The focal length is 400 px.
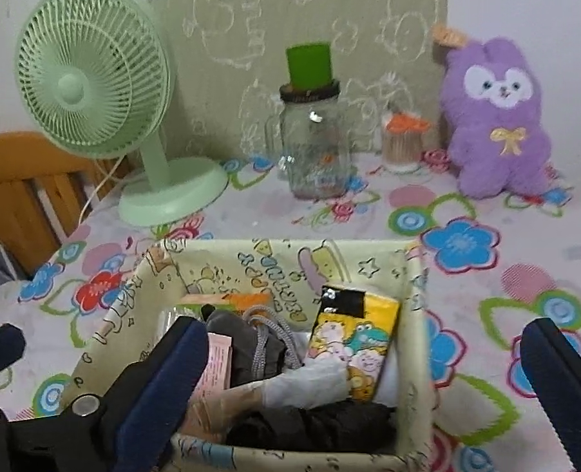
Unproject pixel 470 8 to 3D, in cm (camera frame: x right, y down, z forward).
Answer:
(23.5, -31.2, 43.6)

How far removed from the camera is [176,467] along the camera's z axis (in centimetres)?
18.5

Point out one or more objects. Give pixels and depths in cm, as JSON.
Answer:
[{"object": "black cloth", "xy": [315, 427], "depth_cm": 19.7}, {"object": "yellow tissue pack", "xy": [354, 337], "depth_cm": 24.4}, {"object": "pale yellow cartoon-print fabric basket", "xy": [303, 469], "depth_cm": 14.5}, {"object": "purple plush bunny", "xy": [499, 118], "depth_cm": 40.5}]

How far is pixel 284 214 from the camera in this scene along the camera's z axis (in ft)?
1.583

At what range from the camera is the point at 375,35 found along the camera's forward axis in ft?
1.610

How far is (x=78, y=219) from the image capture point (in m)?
0.756

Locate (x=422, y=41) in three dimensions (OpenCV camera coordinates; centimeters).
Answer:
(17.5, -27.0, 48.1)

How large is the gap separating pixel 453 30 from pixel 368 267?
0.397 meters

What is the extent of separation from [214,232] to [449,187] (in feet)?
0.974

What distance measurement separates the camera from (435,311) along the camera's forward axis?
317 millimetres

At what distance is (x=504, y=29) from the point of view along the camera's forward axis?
1.443ft

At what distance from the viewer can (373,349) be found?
0.240m

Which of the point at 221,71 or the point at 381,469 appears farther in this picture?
the point at 221,71

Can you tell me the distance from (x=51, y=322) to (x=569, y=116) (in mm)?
765

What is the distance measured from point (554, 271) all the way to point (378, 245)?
20.7cm

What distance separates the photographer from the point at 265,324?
254mm

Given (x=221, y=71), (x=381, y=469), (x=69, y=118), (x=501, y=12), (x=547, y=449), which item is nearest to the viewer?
(x=381, y=469)

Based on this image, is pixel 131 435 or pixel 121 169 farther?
pixel 121 169
